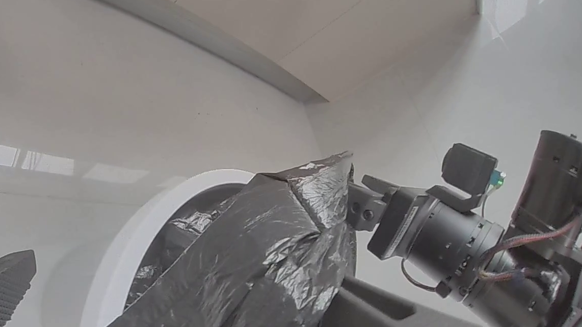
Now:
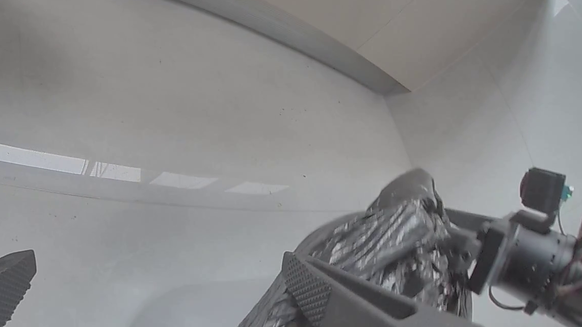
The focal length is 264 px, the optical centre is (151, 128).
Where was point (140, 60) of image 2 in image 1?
[62, 62]
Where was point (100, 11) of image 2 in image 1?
[28, 11]
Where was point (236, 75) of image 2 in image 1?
[155, 79]
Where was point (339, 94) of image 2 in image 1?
[258, 101]
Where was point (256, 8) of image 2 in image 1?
[183, 17]
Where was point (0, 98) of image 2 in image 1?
out of view
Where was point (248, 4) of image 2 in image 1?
[176, 12]
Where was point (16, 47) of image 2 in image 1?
out of view
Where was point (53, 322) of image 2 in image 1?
out of view
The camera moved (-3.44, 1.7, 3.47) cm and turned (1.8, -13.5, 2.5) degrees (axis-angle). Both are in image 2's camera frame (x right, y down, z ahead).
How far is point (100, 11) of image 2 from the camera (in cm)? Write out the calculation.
Same point in image 1: (28, 11)
Lens distortion: too large to triangulate
Depth ~ 46.8 cm
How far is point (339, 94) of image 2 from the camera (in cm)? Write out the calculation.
Same point in image 1: (258, 101)
Lens distortion: too large to triangulate
Depth ~ 66.3 cm
